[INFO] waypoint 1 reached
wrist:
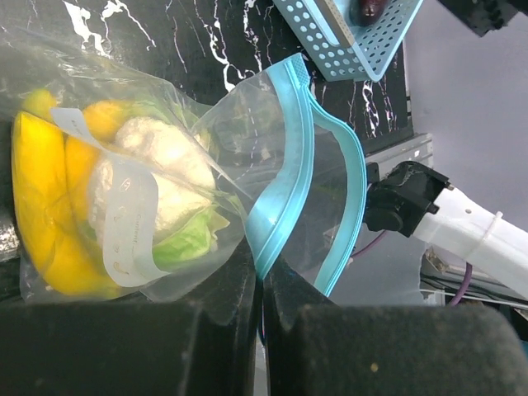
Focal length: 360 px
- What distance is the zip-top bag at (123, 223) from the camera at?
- 20.1 cm
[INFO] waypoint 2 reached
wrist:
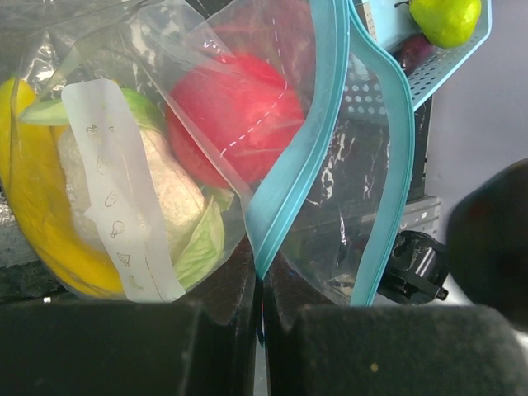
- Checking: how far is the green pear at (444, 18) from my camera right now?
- 47.6 cm
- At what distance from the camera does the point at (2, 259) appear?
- 26.4 cm
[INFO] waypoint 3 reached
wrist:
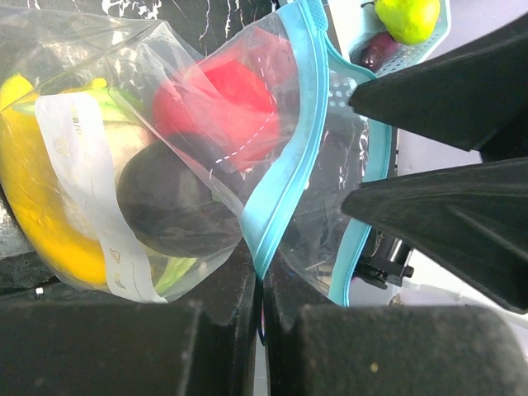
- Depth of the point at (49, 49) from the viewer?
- 27.6 cm
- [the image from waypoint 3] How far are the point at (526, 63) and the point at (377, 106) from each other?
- 6.4 cm
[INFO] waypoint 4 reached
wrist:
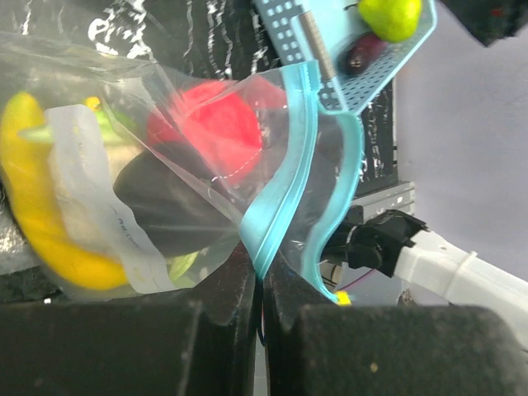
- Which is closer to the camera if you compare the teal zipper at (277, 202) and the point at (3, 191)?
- the teal zipper at (277, 202)
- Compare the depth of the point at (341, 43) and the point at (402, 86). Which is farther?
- the point at (402, 86)
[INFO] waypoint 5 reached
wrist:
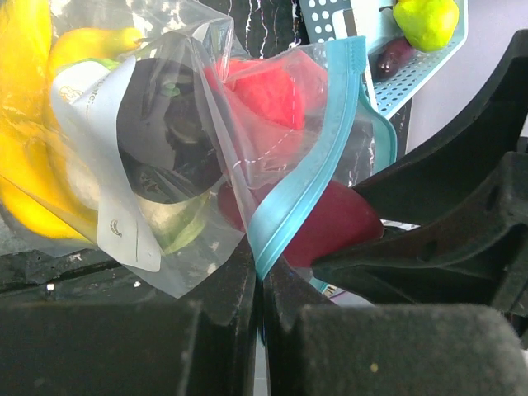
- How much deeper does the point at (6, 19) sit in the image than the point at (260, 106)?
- 3.7 cm
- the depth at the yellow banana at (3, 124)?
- 23.6 cm
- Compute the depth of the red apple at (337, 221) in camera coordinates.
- 16.9 cm
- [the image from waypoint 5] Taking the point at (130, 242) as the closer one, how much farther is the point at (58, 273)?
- 10.2 cm
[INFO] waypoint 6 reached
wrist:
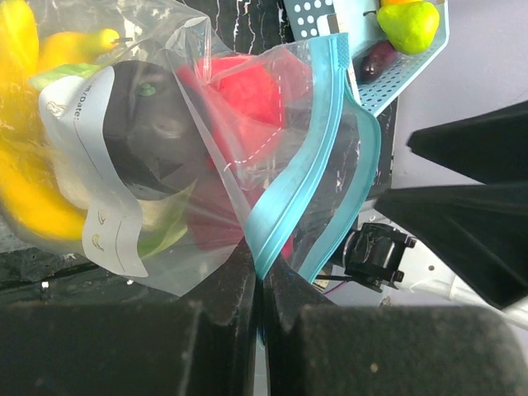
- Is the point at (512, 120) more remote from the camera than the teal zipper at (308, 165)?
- yes
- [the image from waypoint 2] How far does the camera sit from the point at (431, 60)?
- 51.5 cm
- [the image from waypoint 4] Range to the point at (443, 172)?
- 69.4 cm
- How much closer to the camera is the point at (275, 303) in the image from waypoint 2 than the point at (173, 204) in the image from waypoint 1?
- 11.7 cm
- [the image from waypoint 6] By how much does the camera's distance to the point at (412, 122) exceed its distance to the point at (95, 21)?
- 43.5 cm
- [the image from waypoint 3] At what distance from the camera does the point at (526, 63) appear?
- 15.4 cm
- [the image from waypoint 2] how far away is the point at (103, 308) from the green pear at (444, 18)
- 57.1 cm
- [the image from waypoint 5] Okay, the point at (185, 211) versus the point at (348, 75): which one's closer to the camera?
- the point at (348, 75)
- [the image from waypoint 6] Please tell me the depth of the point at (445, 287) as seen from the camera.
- 43.1 cm
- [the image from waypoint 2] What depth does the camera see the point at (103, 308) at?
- 3.3 cm
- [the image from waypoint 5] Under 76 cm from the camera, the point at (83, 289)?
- yes
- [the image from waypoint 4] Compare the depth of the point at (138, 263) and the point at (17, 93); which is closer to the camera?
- the point at (138, 263)
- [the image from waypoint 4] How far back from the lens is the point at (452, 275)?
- 40.7 cm
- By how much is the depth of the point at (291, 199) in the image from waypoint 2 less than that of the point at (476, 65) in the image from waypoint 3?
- 3.9 cm
